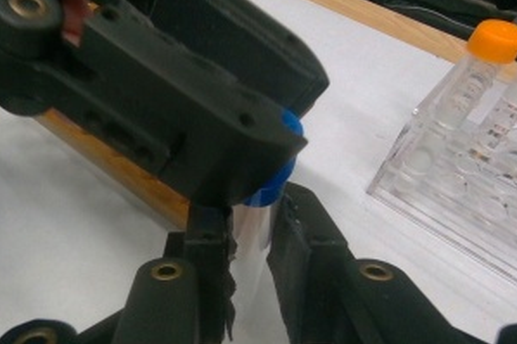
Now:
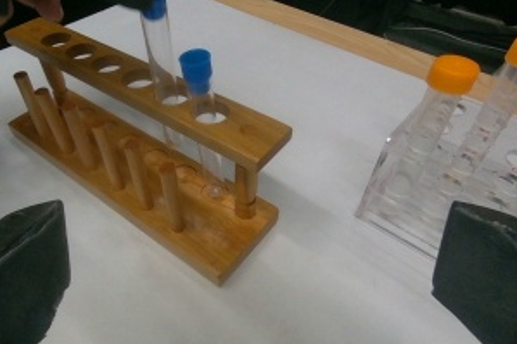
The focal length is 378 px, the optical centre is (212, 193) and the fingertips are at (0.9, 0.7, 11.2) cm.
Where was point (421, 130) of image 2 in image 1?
[450, 102]
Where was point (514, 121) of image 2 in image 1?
out of view
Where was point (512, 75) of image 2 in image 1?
out of view
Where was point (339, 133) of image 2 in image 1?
[350, 107]
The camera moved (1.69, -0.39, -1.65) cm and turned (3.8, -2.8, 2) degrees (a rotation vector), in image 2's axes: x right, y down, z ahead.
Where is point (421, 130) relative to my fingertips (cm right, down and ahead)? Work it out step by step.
In image 1: (450, 102)
Lens distortion: small
Without the rotation = (450, 102) rotated by (-3.8, 2.8, -2) degrees = (470, 117)
Disparity in x = 470 - 421 = 49 px
Pixels from centre = 470 - 212 = 258 px
Depth = (focal length · move right - pixels from centre · move ahead) / disparity = (378 · 1.69 - 258 · (-1.65)) / 49 = (638.82 - (-425.7)) / 49 = 1064.52 / 49 = 21.7 cm
Right of the camera ≈ 12.2 cm
Down from the camera ≈ -3.6 cm
Offset = (right, down, depth) - fingertips = (12.2, -3.6, 21.7) - (0.9, 0.7, 11.2) = (11.3, -4.3, 10.5) cm
Between the fingers? no
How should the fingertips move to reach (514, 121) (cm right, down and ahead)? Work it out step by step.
In image 1: out of view, so can't triangulate
Estimated depth ≈ 23.2 cm
Right of the camera ≈ 18.8 cm
Down from the camera ≈ -4.4 cm
Offset = (right, down, depth) - fingertips = (18.8, -4.4, 23.2) - (0.9, 0.7, 11.2) = (17.9, -5.1, 12.0) cm
Between the fingers? no
